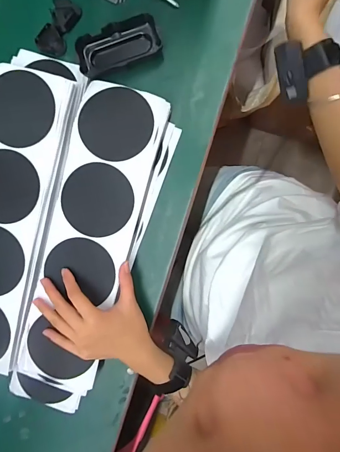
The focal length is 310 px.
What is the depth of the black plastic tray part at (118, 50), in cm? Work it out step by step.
Endpoints: (78, 60), (156, 28)
Actual size ≈ 10.9 cm
Size in the image = √((156 − 78)² + (60 − 28)²) = 84 px
Depth = focal length × actual size ÷ size in the image = 310 × 10.9 ÷ 84 = 40.2 cm
